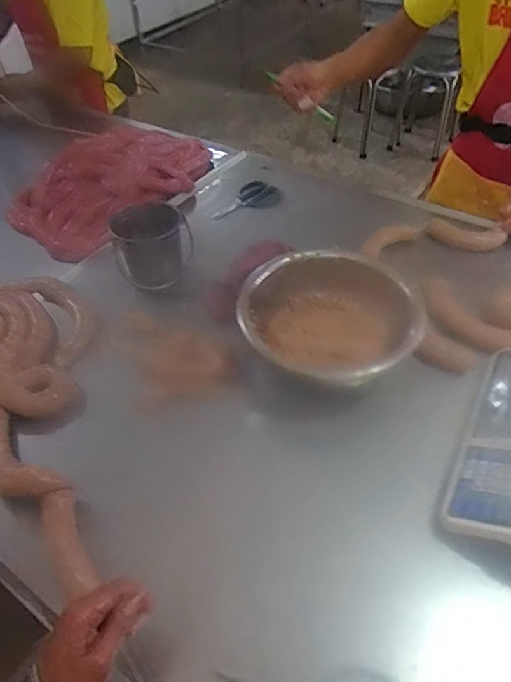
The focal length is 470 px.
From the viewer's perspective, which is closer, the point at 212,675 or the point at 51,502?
the point at 212,675

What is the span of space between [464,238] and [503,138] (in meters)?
0.248

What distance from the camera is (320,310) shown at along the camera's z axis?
2.727ft

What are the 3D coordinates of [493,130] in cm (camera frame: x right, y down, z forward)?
(52.0, -46.0, 102.9)

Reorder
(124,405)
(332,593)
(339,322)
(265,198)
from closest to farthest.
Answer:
(332,593)
(124,405)
(339,322)
(265,198)

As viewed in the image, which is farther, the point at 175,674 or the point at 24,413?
the point at 24,413

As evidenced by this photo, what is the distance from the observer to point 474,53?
96.9 cm

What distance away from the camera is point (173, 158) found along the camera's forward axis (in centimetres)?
120.6

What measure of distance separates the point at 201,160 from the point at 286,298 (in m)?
0.620

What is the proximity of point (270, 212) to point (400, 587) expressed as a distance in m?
0.868

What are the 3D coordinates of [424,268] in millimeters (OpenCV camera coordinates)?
(361, -156, 1010)

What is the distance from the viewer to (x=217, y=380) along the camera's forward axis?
2.434ft

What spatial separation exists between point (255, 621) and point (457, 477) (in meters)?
0.316

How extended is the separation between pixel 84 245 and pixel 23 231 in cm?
19.5

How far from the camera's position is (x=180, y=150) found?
4.025 feet

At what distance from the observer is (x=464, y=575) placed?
0.576 m

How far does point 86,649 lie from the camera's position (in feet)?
1.365

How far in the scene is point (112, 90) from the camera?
5.459ft

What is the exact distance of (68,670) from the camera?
1.332 ft

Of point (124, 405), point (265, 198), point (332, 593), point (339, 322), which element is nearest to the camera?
point (332, 593)

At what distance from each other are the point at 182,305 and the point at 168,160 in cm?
51.0

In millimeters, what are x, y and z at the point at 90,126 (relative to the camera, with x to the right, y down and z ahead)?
(-620, -807, 1772)

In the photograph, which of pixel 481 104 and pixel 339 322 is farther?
pixel 481 104
